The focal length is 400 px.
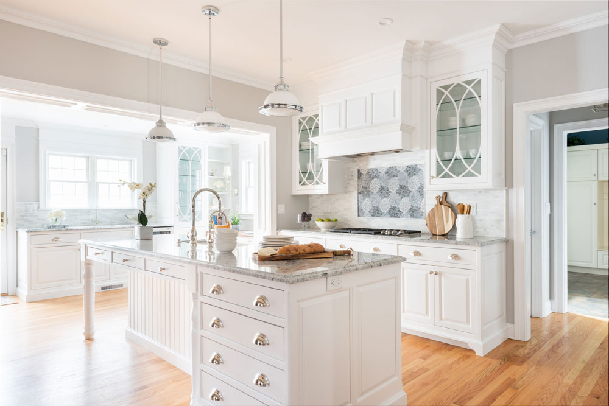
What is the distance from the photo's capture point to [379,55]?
3924 millimetres

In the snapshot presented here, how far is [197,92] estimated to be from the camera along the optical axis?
428 cm

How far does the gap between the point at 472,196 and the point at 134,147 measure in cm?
558

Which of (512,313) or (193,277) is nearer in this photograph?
(193,277)

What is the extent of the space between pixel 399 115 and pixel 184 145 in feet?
14.3

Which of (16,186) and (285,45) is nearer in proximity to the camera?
(285,45)

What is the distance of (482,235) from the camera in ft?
12.3

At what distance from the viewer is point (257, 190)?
5.08 m

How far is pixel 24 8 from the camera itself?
10.0 ft

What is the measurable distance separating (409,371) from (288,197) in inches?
109

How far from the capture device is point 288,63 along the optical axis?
4.25 m

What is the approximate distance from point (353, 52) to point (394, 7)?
0.93 meters

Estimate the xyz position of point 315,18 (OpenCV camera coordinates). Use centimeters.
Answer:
(9, -151, 324)

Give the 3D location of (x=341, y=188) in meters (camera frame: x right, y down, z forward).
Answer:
(0.46, -0.18, 4.89)

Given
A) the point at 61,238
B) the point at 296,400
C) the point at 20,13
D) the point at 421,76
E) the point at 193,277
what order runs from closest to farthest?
the point at 296,400 → the point at 193,277 → the point at 20,13 → the point at 421,76 → the point at 61,238

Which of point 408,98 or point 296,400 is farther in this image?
point 408,98

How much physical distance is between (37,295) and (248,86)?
3869 millimetres

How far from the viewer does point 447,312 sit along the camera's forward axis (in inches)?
135

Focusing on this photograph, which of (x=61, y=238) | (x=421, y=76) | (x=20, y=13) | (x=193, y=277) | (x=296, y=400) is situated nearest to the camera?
(x=296, y=400)

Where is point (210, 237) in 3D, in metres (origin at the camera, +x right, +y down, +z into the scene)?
(-0.72, 0.26, 3.01)

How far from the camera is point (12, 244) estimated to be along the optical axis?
556 centimetres

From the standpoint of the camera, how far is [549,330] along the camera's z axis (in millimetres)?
3764

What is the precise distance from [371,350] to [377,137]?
2351 mm
